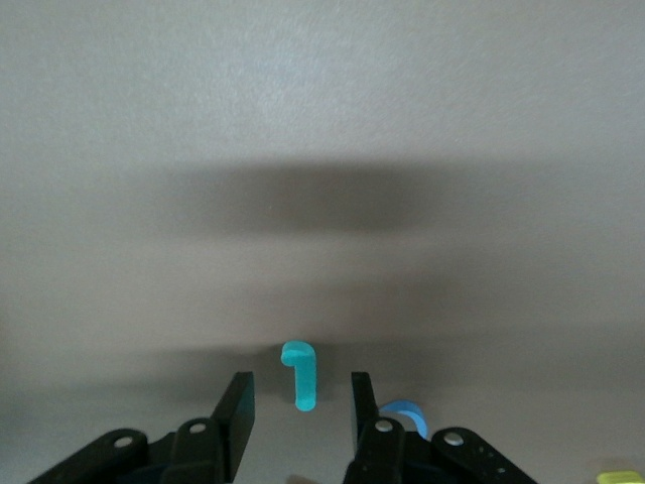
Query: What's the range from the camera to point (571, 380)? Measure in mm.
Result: I'd say 190mm.
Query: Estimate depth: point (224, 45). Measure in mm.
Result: 147mm or so.
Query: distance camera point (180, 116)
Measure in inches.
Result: Close to 6.0in.
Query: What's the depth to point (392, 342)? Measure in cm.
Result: The depth is 18.2cm.
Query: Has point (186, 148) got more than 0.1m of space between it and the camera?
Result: yep
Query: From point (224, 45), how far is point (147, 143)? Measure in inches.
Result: Around 1.9in, point to point.
